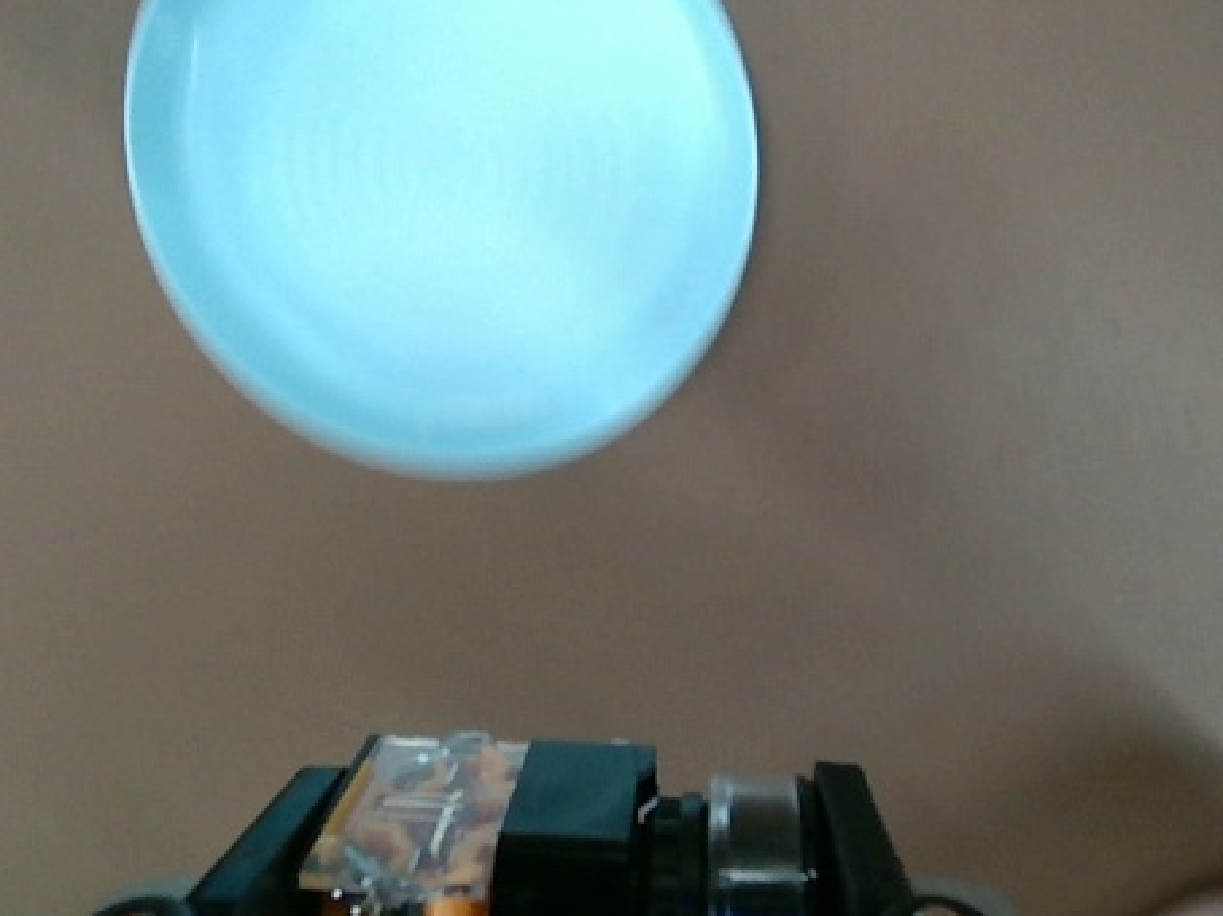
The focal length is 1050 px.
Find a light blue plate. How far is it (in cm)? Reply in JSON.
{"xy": [445, 138], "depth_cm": 31.6}
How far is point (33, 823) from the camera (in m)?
0.430
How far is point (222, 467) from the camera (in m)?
0.366
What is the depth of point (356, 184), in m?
0.322
